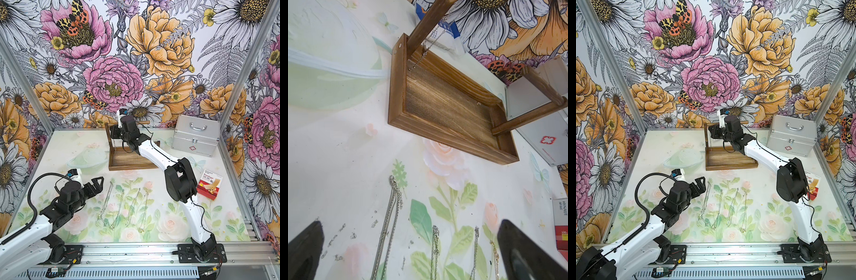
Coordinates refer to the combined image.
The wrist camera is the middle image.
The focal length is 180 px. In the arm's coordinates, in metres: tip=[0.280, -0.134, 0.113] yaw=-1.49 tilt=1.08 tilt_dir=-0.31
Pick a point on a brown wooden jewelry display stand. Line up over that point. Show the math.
Brown wooden jewelry display stand: at (447, 108)
Where the gripper would land: (347, 231)
Gap right in the image: about 0.166 m
Gap up in the image: about 0.200 m
Image right, in the arm's axes = (cos(yaw), sin(yaw)) = (cos(-1.49), sin(-1.49)) = (0.081, -0.997)
Image up, in the arm's axes = (-sin(yaw), cos(yaw)) = (0.997, 0.081)
Move = gap right * image right + gap up * image up = 0.166 * (0.081, -0.997) + 0.200 * (0.997, 0.081) = (0.213, -0.149) m
Target = tip + move = (0.280, -0.134) + (0.213, -0.149) = (0.493, -0.283) m
Length of the move = sqrt(0.213^2 + (-0.149)^2) = 0.260 m
Lined up before moving (within 0.02 m)? 0.260 >= 0.02, so no
